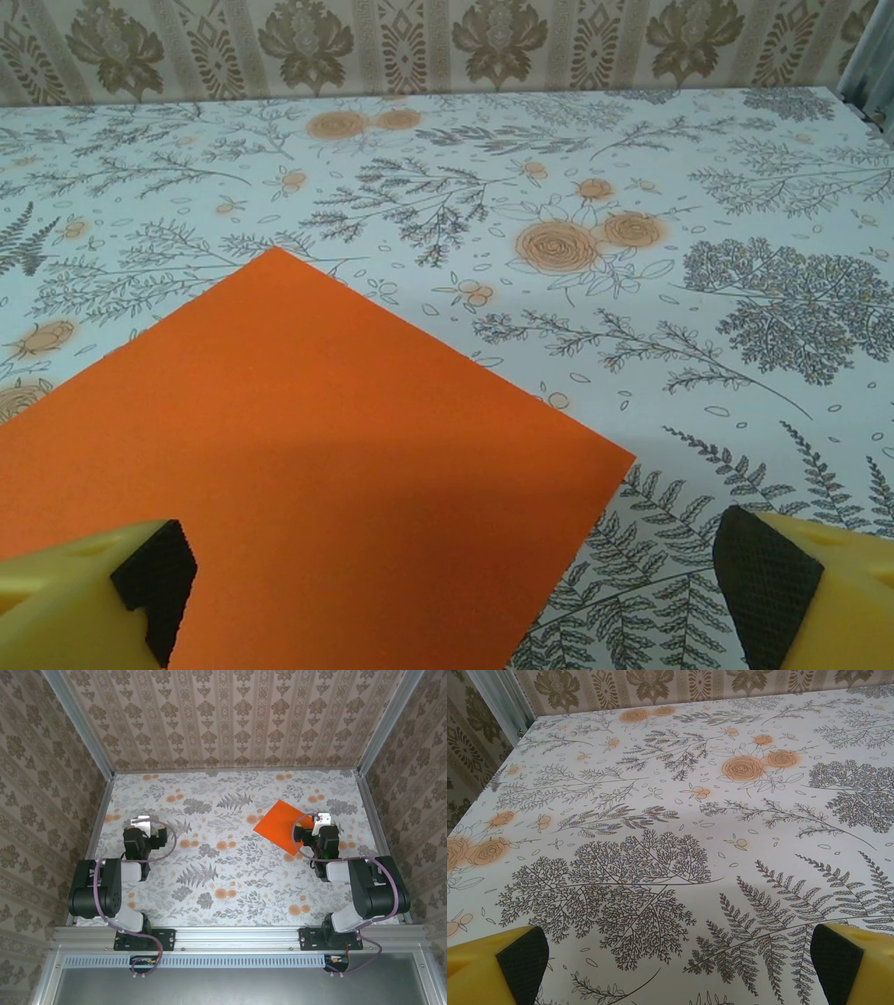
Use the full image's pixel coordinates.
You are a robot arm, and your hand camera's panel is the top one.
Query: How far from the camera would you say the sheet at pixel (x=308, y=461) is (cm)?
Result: around 19.3 cm
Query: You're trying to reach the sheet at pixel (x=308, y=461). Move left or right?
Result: left
